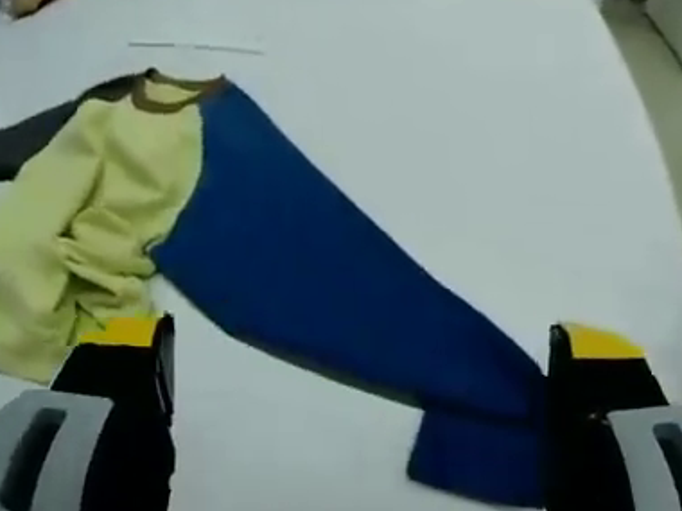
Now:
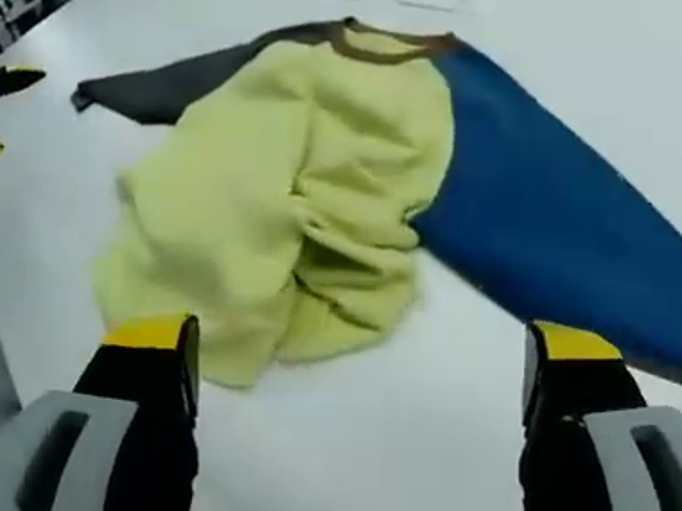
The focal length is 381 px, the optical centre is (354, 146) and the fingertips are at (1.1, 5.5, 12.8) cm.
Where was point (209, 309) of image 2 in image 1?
[14, 325]
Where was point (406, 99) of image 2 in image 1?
[166, 147]
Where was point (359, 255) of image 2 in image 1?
[103, 282]
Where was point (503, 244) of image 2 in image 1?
[219, 271]
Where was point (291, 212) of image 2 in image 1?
[56, 251]
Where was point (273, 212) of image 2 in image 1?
[46, 251]
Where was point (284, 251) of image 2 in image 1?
[56, 280]
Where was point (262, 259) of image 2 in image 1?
[43, 286]
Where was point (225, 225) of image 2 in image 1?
[22, 261]
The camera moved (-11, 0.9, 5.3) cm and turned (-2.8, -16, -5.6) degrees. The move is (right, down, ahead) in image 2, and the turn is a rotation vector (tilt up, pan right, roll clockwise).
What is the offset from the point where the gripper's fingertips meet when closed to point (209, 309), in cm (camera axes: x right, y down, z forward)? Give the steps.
In image 1: (14, 325)
Lens distortion: too large to triangulate
Depth by eye ≈ 17.9 cm
Right of the camera ≈ -7.7 cm
Down from the camera ≈ 8.6 cm
Offset = (right, down, depth) − fingertips = (-7.7, 8.6, 17.9) − (1.1, 5.5, 12.8) = (-8.8, 3.1, 5.1) cm
Between the fingers? no
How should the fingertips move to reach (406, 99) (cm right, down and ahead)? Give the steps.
In image 1: (166, 147)
Lens distortion: too large to triangulate
Depth by eye ≈ 28.0 cm
Right of the camera = (x − centre x) × depth ÷ focal length = (406 − 354) × 28.0 ÷ 381 = 3.8 cm
Down from the camera = (y − centre y) × depth ÷ focal length = (99 − 146) × 28.0 ÷ 381 = -3.5 cm
Offset = (right, down, depth) − fingertips = (3.8, -3.5, 28.0) − (1.1, 5.5, 12.8) = (2.7, -9.0, 15.2) cm
Between the fingers? no
